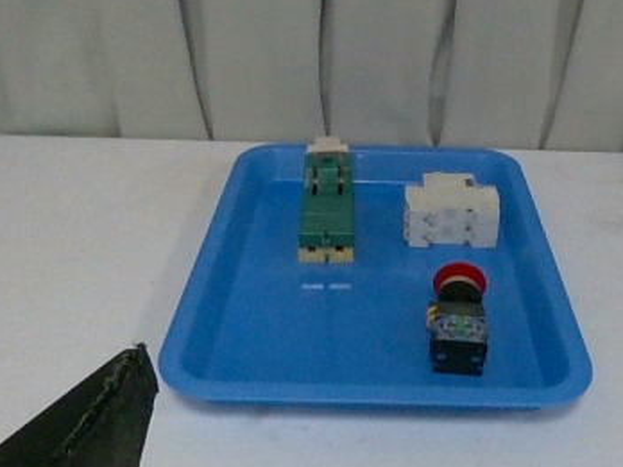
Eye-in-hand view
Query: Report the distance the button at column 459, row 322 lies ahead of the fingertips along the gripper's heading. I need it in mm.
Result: 289 mm
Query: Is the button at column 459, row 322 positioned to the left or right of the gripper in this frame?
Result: right
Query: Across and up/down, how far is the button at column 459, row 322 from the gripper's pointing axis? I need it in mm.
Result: 51 mm to the right; 231 mm down
